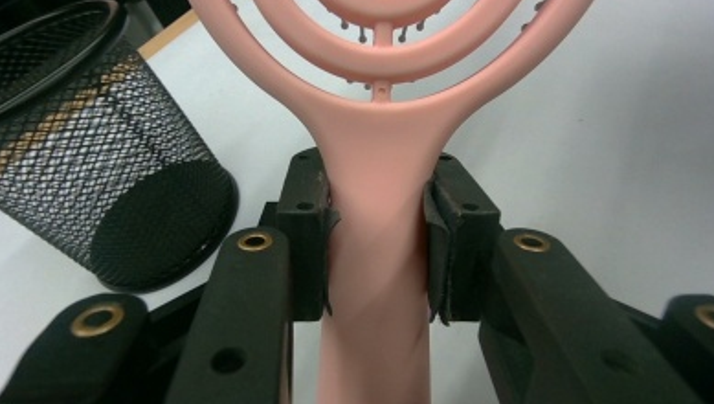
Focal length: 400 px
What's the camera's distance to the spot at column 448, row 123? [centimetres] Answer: Close to 9.0cm.
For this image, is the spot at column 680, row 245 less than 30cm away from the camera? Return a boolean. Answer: true
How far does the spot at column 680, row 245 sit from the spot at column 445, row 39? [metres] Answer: 0.115m or so.
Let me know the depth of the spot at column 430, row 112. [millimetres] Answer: Approximately 89mm.
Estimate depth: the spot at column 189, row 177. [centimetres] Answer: Its depth is about 17.1cm.
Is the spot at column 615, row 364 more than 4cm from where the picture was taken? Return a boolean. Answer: true
